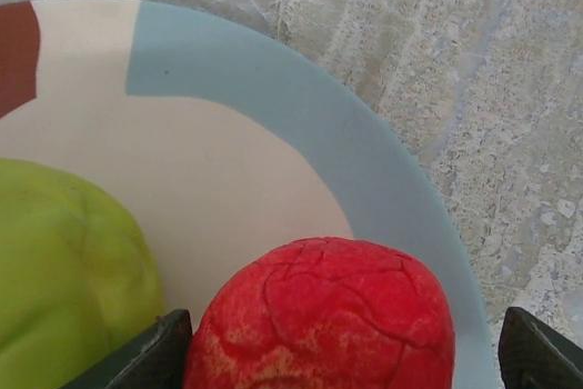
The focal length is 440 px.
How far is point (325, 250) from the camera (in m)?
0.09
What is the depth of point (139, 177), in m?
0.14
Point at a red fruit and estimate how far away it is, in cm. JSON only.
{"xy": [319, 335], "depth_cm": 7.7}
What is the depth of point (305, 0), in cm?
15.7
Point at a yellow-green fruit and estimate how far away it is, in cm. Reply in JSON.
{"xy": [58, 285], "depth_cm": 7.7}
